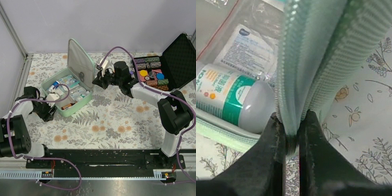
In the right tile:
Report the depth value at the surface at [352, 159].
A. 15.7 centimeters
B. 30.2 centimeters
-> B. 30.2 centimeters
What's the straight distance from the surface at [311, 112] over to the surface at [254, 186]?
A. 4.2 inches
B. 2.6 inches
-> B. 2.6 inches
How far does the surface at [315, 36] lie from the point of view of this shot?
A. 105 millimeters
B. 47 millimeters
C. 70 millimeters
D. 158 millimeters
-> A. 105 millimeters
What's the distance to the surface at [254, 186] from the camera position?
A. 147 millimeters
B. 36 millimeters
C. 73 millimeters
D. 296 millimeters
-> C. 73 millimeters
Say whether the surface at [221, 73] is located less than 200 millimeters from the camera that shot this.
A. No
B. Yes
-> A. No
